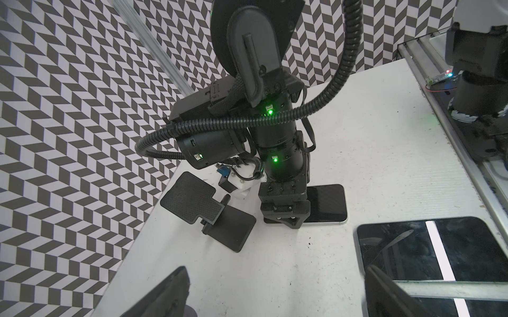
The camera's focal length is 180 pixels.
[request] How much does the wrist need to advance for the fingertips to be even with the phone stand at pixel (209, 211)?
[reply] 17.7 centimetres
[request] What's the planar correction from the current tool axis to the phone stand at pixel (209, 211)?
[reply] 10.3 centimetres to the left, 10.9 centimetres down
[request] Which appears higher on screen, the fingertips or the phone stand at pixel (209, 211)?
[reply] the phone stand at pixel (209, 211)
